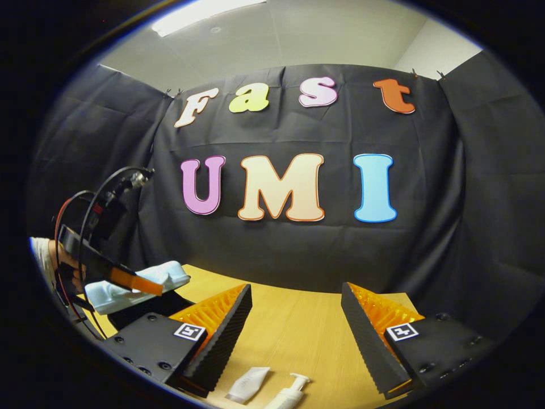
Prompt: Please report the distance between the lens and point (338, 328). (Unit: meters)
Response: I'd estimate 0.391 meters.

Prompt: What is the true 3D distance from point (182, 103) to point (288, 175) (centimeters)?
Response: Best guess: 105.9 centimeters.

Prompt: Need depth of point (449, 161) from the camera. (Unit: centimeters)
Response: About 47.7 centimeters.

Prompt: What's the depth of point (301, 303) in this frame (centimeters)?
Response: 56.5 centimeters from the camera.

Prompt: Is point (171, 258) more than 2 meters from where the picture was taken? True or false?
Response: False.

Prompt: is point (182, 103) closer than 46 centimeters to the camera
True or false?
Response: False.

